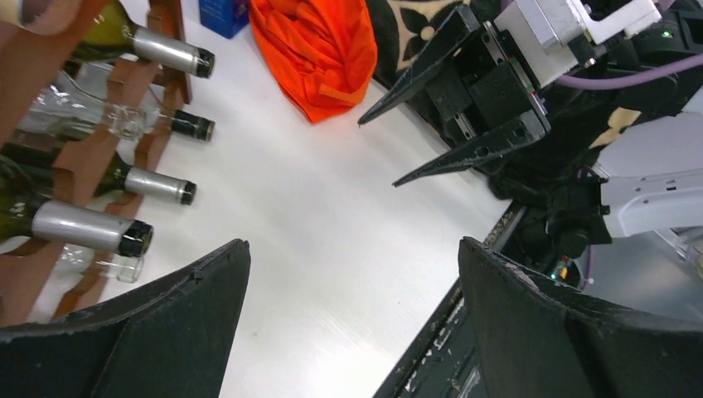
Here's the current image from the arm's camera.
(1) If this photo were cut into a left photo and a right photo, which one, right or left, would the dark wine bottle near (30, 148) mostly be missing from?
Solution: right
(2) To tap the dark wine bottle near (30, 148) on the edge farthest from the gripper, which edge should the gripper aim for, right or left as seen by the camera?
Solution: left
